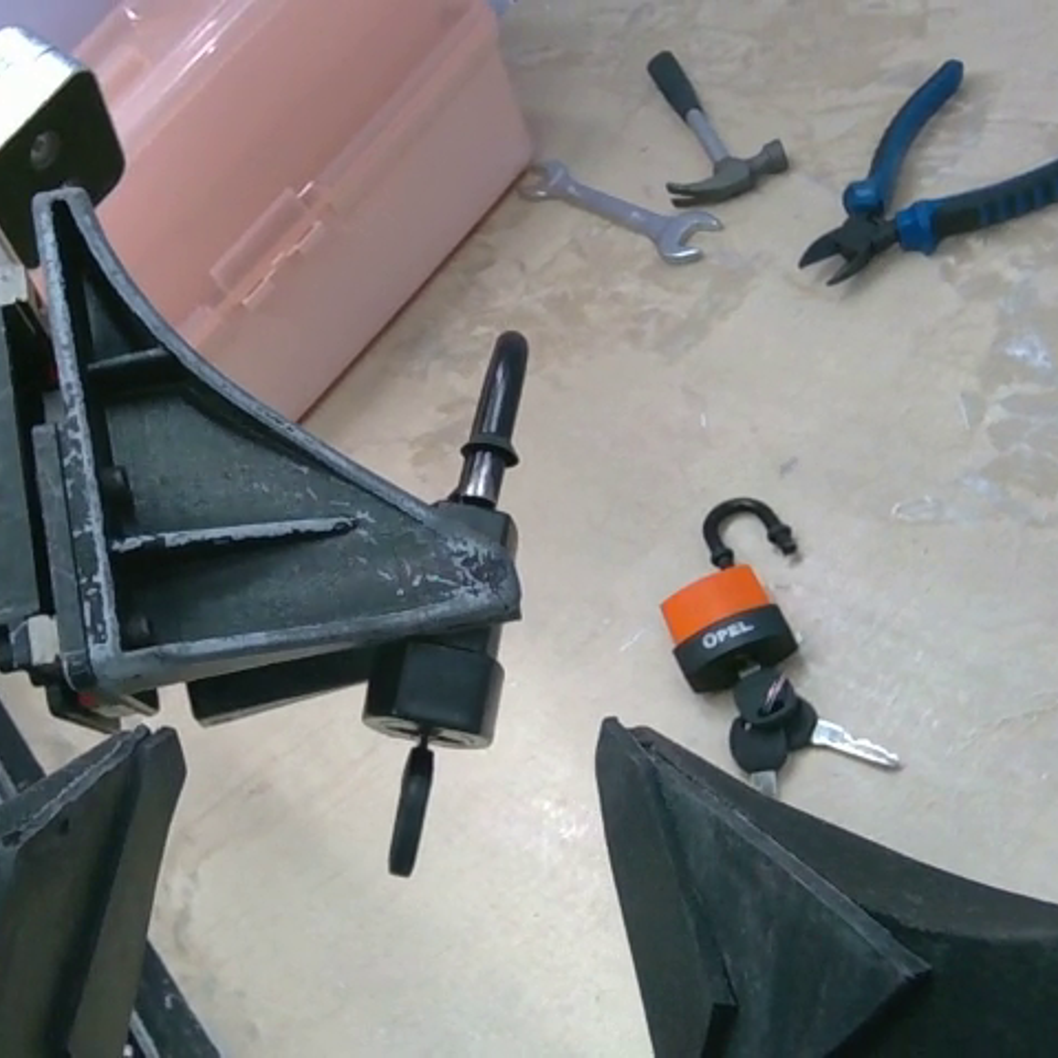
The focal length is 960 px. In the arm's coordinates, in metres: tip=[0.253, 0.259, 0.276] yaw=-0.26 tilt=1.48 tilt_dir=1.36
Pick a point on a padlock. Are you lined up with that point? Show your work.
Padlock: pixel (728, 627)
Where the gripper would land, going straight down: (773, 1017)
Error right in the picture ~ 0.020 m (measured parallel to the ground, though from here the point appears left of the landing spot)
Error up in the picture ~ 0.139 m
Picture right, in the arm's axes = (cos(yaw), sin(yaw)) = (cos(-0.26), sin(-0.26)) = (0.966, -0.257)
Picture up, in the arm's axes = (-sin(yaw), cos(yaw)) = (0.257, 0.966)
Move = error right * picture right + error up * picture up = 0.020 * (0.966, -0.257) + 0.139 * (0.257, 0.966) = (0.055, 0.129) m
Goal = tip + move = (0.253, 0.259) + (0.055, 0.129) = (0.308, 0.388) m
Length of the move = sqrt(0.055**2 + 0.129**2) = 0.140 m
Lined up (within 0.02 m)? 0.140 >= 0.02, so no
